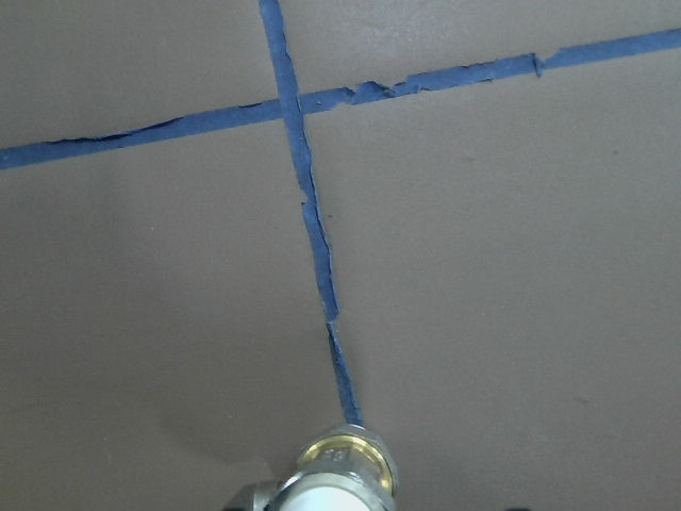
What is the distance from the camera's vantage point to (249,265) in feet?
0.764

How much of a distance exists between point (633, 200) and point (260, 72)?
0.195m

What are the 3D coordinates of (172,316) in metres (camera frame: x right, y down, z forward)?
(-0.078, 0.027, 0.229)

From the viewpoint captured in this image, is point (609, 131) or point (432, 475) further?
point (609, 131)

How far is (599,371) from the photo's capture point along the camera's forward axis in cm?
23.7

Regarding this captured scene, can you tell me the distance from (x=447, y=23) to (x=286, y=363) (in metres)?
0.186

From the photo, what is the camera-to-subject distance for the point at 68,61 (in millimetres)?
238

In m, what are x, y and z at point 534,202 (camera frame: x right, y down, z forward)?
(0.095, -0.027, 0.243)

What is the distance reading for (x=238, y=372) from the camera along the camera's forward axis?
228 millimetres

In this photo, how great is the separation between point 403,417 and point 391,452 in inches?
0.66

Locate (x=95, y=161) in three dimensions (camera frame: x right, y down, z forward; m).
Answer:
(-0.116, -0.046, 0.234)

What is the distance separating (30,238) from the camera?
0.229 metres

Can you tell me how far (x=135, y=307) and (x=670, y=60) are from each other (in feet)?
0.965

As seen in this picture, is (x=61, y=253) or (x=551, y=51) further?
(x=551, y=51)

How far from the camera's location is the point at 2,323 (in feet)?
0.737

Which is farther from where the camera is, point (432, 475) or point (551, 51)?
point (551, 51)

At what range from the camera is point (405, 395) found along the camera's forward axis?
231 mm

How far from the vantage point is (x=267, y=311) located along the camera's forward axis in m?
0.231

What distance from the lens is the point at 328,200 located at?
238 millimetres

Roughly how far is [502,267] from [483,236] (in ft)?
0.057

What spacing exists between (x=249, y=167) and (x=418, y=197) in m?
0.083
